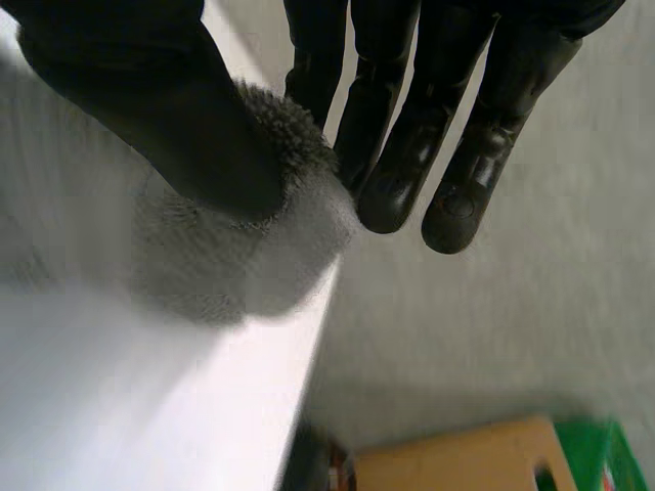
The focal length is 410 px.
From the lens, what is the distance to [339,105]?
62.5 cm

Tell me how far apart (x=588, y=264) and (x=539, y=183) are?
0.18 m

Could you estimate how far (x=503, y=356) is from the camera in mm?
811

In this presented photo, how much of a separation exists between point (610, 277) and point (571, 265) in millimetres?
69

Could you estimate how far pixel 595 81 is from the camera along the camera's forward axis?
538mm

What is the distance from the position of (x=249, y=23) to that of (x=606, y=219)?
62.5 centimetres

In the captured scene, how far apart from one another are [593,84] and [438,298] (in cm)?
41.8

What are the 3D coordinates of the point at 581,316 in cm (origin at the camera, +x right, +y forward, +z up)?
(46.9, 72.7, -13.5)

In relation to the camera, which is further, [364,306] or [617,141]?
[364,306]

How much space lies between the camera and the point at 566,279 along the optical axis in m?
0.69

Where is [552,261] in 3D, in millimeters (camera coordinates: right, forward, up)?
(389, 683, -33)

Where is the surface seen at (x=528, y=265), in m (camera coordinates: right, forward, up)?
(0.354, 0.694, -0.040)

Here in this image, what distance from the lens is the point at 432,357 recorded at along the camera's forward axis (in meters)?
0.85

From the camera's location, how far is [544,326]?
29.68 inches

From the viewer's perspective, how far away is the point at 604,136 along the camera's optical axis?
22.51 inches

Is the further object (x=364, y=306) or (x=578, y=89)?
(x=364, y=306)

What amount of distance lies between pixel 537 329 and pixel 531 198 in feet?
0.91

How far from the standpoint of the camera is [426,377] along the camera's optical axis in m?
0.88

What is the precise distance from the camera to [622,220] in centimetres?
62.5

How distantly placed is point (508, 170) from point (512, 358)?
1.331 feet
